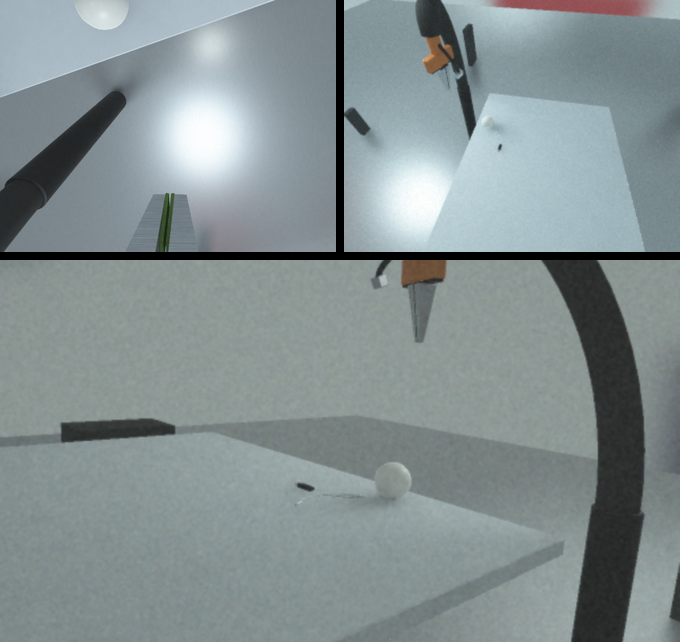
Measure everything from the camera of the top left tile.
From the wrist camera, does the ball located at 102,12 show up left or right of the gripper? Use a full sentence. Relative to the gripper, the ball located at 102,12 is on the left.
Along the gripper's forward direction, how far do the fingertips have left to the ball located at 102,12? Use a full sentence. Projected onto the approach axis, the distance from the fingertips to the ball located at 102,12 comes to 241 mm.
